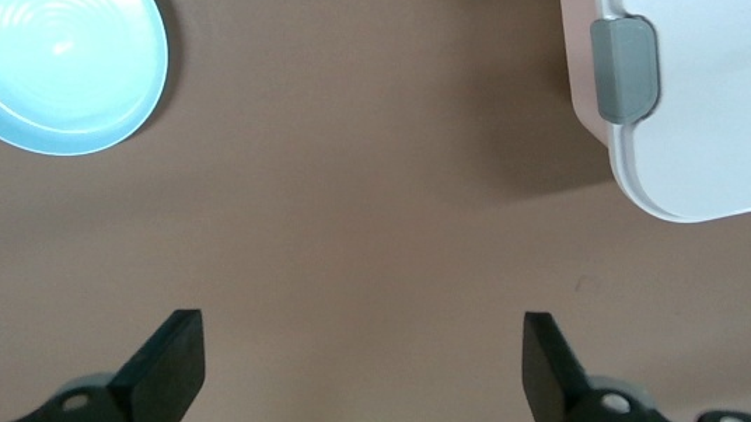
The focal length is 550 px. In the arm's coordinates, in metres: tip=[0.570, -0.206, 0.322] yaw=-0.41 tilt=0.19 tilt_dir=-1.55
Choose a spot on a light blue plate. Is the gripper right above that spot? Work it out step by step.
Light blue plate: pixel (58, 46)
Spot straight below the gripper: (355, 112)
Offset right in the image ~ -0.239 m
Offset up in the image ~ 0.066 m
Image right, in the arm's axes = (cos(yaw), sin(yaw)) = (cos(-0.41), sin(-0.41)) = (0.917, -0.399)
Image up, in the arm's axes = (-sin(yaw), cos(yaw)) = (0.399, 0.917)
Move = offset right * image right + offset up * image up = -0.239 * (0.917, -0.399) + 0.066 * (0.399, 0.917) = (-0.193, 0.156) m
Target = tip + move = (0.570, -0.206) + (-0.193, 0.156) = (0.377, -0.050) m
Length of the move = sqrt((-0.193)**2 + 0.156**2) = 0.248 m
Lined up (within 0.02 m)? 0.248 >= 0.02, so no
